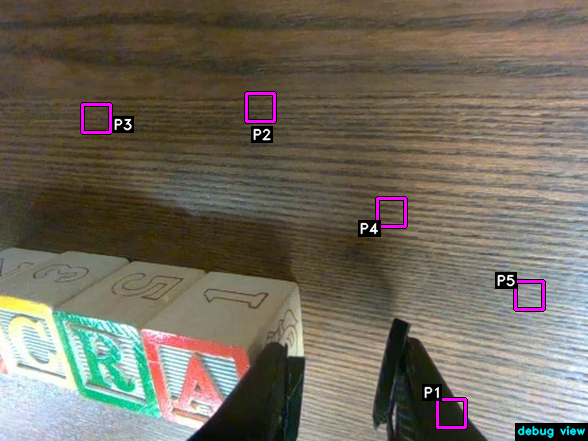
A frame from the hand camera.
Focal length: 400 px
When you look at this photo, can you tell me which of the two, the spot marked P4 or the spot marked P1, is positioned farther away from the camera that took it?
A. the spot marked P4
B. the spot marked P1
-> A
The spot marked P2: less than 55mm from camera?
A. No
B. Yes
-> A
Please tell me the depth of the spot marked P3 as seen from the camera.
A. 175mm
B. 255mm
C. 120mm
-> C
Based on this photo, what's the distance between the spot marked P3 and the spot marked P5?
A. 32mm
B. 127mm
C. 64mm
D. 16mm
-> B
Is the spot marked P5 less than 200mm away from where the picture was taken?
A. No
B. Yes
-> B
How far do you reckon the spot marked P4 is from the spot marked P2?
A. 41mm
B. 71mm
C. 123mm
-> A
